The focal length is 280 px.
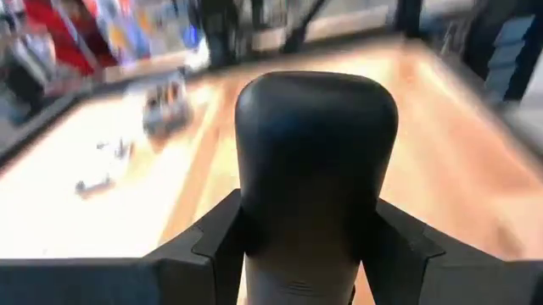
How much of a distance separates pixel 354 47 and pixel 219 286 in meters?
0.51

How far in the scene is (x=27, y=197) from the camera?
37.6cm

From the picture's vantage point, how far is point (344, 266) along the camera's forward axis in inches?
3.36

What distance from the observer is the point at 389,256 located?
75 mm

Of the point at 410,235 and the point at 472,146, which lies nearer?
the point at 410,235

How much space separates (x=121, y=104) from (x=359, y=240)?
605 millimetres

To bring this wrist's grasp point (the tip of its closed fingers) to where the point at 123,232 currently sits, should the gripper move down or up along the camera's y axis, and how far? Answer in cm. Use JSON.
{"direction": "down", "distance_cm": 6.2}

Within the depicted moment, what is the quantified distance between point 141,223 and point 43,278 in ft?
0.93

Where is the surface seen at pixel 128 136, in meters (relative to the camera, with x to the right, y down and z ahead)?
(-0.238, -0.029, 0.449)

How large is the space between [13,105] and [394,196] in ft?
13.59

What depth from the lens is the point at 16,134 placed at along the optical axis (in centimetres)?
52.1

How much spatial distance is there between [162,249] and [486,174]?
27.9 cm

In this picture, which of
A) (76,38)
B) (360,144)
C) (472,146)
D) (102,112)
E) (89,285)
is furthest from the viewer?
(76,38)

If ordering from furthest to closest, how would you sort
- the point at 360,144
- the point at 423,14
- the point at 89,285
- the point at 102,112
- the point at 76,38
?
the point at 76,38, the point at 102,112, the point at 423,14, the point at 360,144, the point at 89,285

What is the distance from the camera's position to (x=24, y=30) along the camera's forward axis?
248.7 centimetres

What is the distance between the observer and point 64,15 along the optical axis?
2.21 m

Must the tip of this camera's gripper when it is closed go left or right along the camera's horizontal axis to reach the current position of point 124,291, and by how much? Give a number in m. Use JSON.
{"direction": "left", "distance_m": 0.030}

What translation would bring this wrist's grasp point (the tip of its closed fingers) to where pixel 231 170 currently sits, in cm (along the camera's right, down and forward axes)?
(-5.9, 0.0, 21.4)

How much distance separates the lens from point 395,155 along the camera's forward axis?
11.14 inches

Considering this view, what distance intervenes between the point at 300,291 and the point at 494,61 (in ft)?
2.00

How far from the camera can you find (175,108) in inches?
16.45

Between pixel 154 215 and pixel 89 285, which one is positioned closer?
pixel 89 285

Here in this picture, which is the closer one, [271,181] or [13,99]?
[271,181]

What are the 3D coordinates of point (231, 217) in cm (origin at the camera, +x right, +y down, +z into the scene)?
(-1.2, 1.8, 8.0)

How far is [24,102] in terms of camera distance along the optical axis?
10.217 feet

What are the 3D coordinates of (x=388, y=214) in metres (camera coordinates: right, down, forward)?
(0.034, 0.018, 0.082)

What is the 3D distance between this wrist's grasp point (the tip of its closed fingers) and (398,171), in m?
0.19
